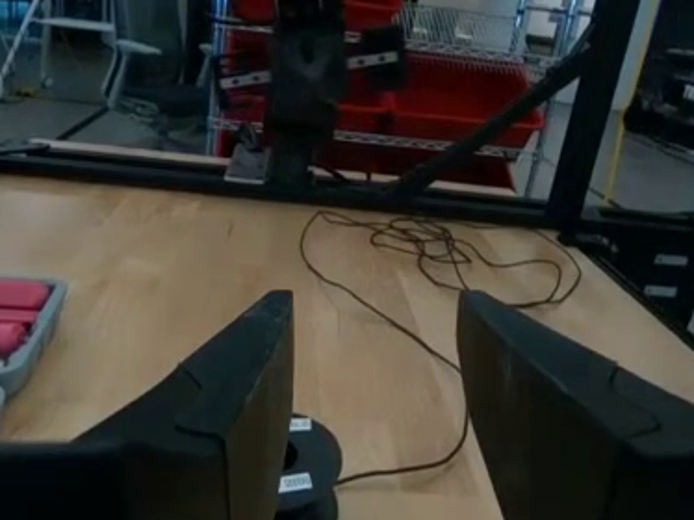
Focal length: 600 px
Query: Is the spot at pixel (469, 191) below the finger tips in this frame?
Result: no
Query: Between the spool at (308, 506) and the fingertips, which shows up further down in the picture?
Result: the spool at (308, 506)
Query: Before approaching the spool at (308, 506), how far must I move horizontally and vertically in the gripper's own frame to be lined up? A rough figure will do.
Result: left 2 centimetres, down 16 centimetres
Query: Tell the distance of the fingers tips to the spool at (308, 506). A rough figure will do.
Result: about 20 centimetres
